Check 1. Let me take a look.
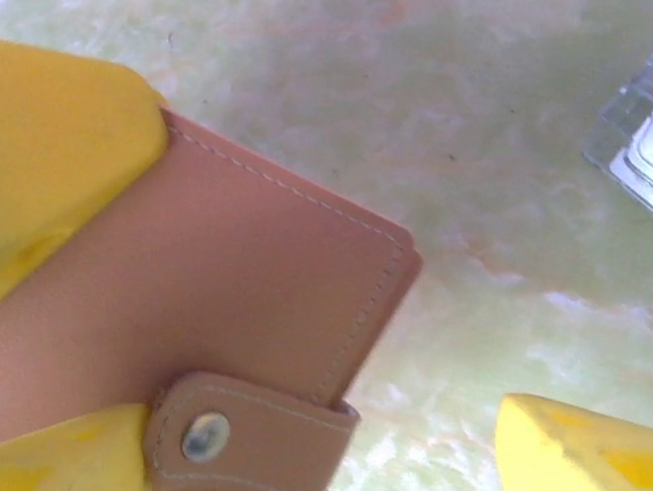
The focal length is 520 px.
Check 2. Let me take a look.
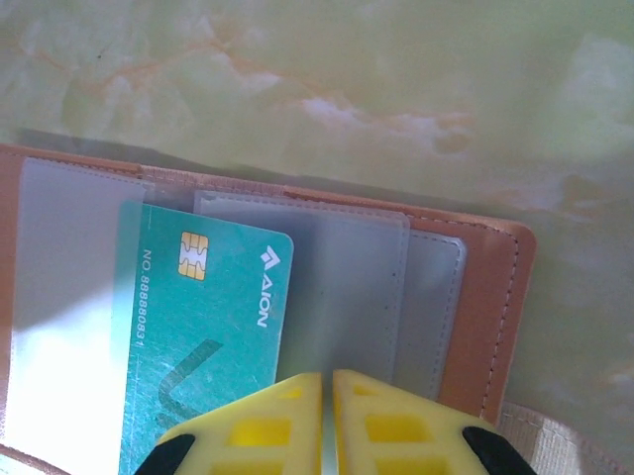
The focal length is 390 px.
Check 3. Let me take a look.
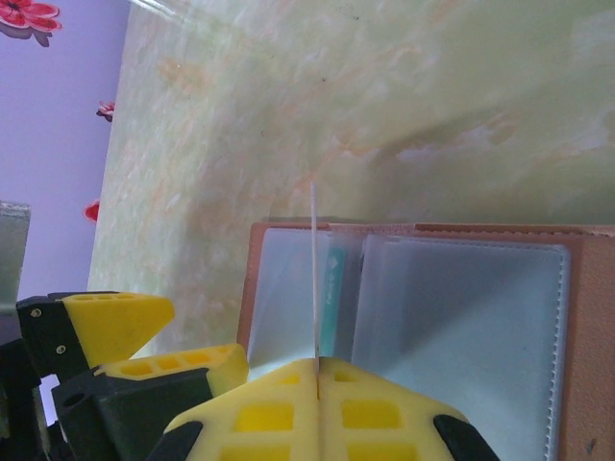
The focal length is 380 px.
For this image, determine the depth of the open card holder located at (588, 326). ~8.9cm
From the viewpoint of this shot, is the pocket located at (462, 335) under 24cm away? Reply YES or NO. YES
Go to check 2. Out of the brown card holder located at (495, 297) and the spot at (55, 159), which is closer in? the brown card holder located at (495, 297)
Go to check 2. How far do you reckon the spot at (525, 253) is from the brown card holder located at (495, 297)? ~1.2cm
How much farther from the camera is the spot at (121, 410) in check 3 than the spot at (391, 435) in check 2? 4.7cm
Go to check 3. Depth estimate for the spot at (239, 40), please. ~26.2cm
